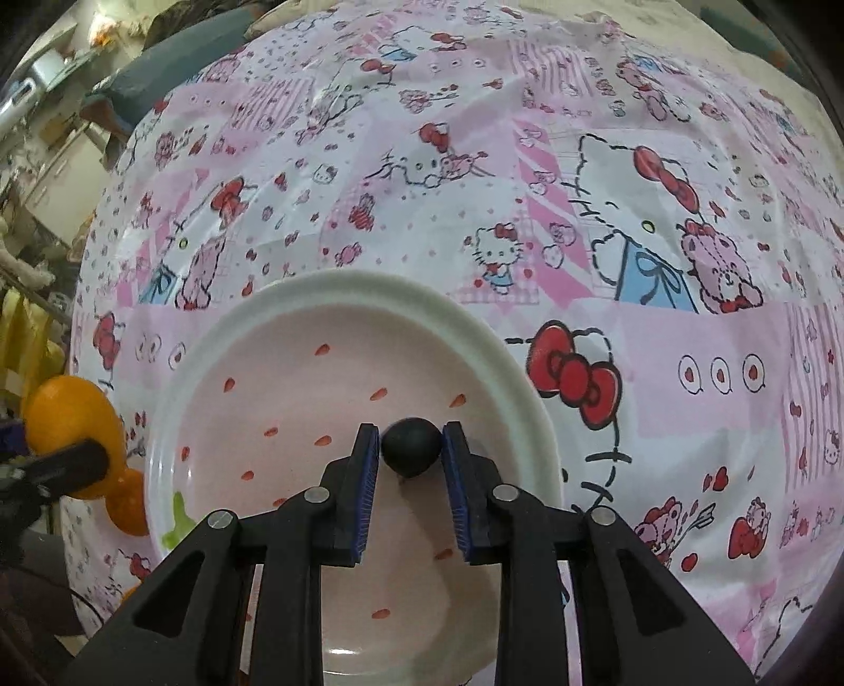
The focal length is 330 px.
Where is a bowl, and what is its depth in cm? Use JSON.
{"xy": [370, 280], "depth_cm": 14.3}
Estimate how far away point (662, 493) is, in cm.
9.0
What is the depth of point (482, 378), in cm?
12.1
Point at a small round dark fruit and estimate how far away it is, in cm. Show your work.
Location: (412, 446)
Edge pixels: (388, 466), (434, 424)
Apparent size = sqrt((434 - 388)^2 + (466 - 424)^2) = 62 px
Real size: about 2.3 cm
Distance = focal length * real size / apparent size = 330 * 2.3 / 62 = 12.2 cm
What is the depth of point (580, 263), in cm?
13.6
